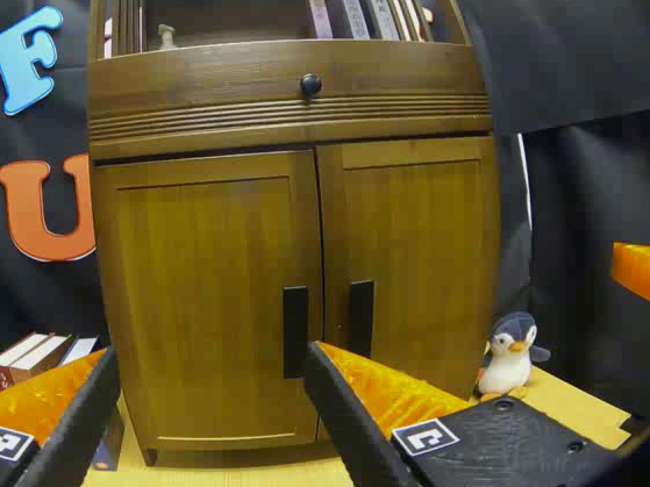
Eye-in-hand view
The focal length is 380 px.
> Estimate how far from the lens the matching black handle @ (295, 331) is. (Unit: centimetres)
44.3 cm, roughly.
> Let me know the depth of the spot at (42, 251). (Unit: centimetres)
The spot at (42, 251) sits about 73.4 cm away.
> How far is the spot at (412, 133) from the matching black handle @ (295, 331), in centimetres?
Roughly 31.3 cm.
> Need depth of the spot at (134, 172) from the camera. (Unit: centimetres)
The depth is 37.4 cm.
